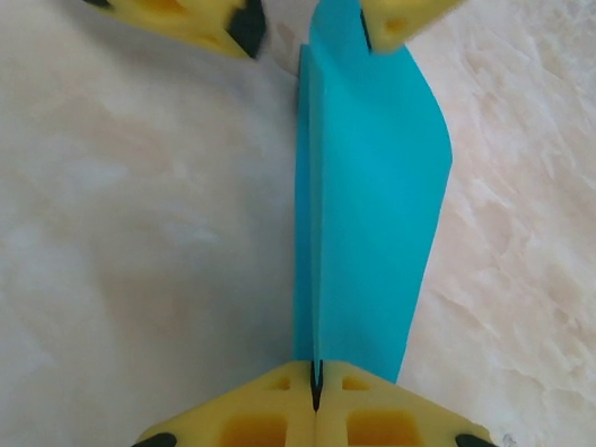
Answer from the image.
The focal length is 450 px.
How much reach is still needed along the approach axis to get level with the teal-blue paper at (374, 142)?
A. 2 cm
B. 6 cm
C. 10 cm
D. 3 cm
C. 10 cm
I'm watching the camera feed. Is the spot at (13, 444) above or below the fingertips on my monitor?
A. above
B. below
B. below
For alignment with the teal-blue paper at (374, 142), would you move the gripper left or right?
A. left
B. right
B. right
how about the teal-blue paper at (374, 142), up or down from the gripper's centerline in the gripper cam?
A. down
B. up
B. up
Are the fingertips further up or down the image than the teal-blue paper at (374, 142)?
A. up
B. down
B. down
